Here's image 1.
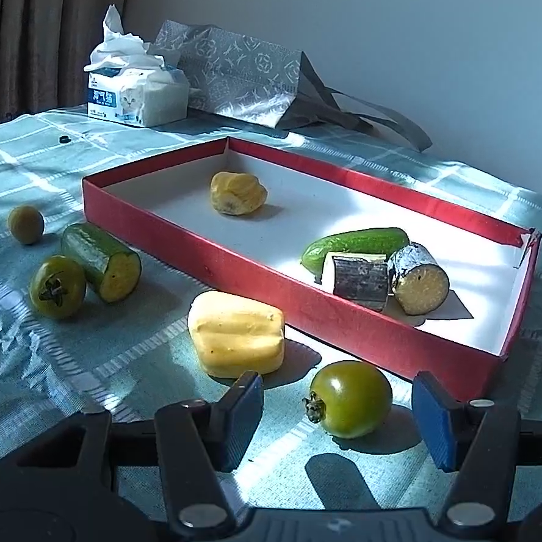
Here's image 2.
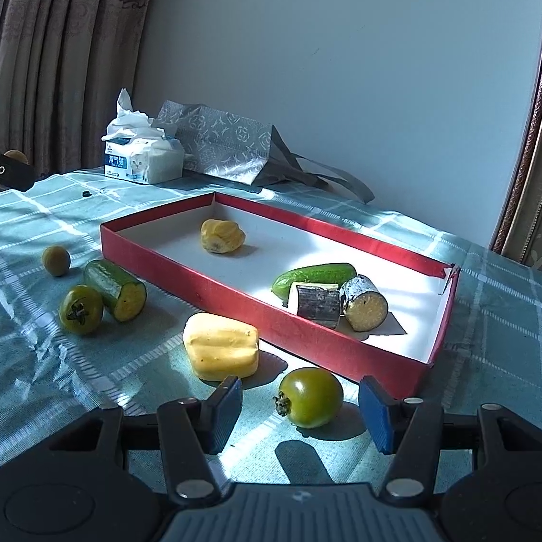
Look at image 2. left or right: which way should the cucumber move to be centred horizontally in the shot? right
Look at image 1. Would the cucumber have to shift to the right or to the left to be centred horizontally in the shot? right
